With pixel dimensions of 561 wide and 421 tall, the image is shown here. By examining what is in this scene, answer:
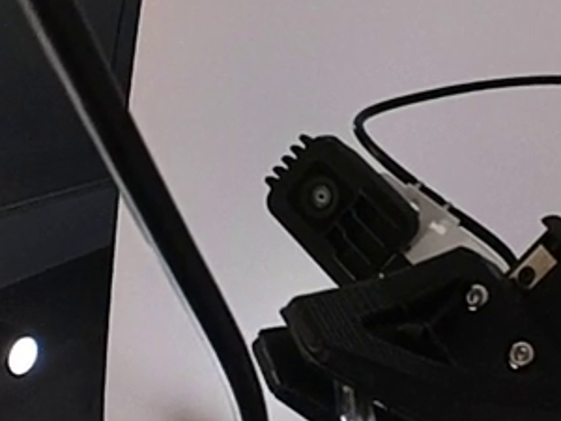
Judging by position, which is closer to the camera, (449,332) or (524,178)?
(449,332)

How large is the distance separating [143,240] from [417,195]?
25.43 inches

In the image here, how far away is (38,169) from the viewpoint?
124.74 inches

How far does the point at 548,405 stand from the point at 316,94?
591mm

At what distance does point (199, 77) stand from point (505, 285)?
2.095 feet

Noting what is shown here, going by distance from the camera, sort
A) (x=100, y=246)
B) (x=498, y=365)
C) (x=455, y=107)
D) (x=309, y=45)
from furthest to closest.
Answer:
(x=100, y=246) > (x=309, y=45) > (x=455, y=107) > (x=498, y=365)

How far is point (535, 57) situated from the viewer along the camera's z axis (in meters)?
0.595

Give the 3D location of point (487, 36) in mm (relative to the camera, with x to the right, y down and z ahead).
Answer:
(205, -178, 613)

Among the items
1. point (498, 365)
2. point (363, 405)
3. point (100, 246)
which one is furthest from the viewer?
point (100, 246)

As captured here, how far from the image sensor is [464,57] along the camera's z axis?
626mm

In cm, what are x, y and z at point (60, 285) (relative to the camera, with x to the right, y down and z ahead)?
(-121.6, 40.0, 341.2)

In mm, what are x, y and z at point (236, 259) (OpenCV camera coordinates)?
(-53, 58, 779)

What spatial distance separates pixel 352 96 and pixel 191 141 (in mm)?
211

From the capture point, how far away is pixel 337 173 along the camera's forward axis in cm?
22.3

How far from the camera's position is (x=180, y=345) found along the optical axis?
83.3cm

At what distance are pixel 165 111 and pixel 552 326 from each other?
673mm

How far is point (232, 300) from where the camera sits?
79.1 centimetres

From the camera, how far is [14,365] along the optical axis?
2539 millimetres

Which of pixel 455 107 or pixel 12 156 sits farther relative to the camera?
pixel 12 156

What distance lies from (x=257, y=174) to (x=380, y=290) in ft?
1.995

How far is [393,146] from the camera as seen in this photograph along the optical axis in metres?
0.674

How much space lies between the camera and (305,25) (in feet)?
2.271

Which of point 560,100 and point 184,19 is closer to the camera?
point 560,100
